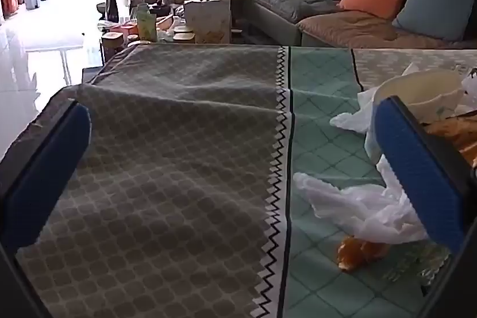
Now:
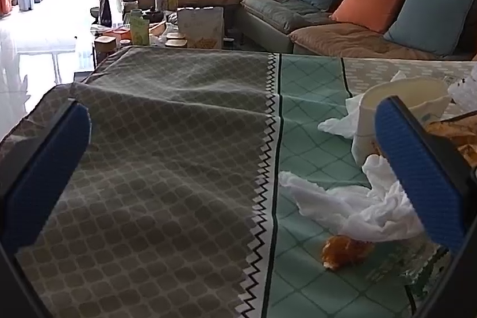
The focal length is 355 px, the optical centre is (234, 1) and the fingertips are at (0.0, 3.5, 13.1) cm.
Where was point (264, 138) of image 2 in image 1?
[276, 136]
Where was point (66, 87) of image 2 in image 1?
[73, 89]
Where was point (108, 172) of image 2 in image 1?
[118, 175]
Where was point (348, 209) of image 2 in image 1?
[365, 210]
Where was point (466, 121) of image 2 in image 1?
out of view
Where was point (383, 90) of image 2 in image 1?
[393, 85]
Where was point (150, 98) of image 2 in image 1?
[158, 97]
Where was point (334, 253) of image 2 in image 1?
[349, 254]
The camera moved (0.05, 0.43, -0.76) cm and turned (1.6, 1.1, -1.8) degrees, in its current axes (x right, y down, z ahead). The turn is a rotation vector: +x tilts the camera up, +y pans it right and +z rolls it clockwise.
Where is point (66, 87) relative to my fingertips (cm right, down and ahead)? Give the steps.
In image 1: (73, 89)
Lens distortion: too large to triangulate
Depth ≈ 32.1 cm
Right of the camera ≈ -16.9 cm
Down from the camera ≈ 8.7 cm
Offset = (right, down, depth) − fingertips = (-16.9, 8.7, 32.1) − (0.0, 3.5, 13.1) = (-16.9, 5.2, 19.0) cm
Between the fingers? no
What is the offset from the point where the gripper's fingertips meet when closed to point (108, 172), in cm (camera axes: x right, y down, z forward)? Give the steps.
In image 1: (118, 175)
Lens distortion: significant, but it mostly cancels in the depth
With the camera's turn undone = (118, 175) rotated by (-1.6, -1.1, 1.8) degrees = (103, 185)
Parallax in y = 185 − 172 = 13 px
Pixels from centre = 185 − 1 = 184 px
Depth = (focal length × move down − pixels from centre × move ahead) ÷ parallax = (355 × 0.43 − 184 × (-0.76)) ÷ 13 = (152.65 − (-139.84)) ÷ 13 = 292.49 ÷ 13 = 22.5 cm
Right of the camera ≈ -9.1 cm
Down from the camera ≈ 12.4 cm
Offset = (right, down, depth) − fingertips = (-9.1, 12.4, 22.5) − (0.0, 3.5, 13.1) = (-9.1, 8.9, 9.4) cm
Between the fingers? no
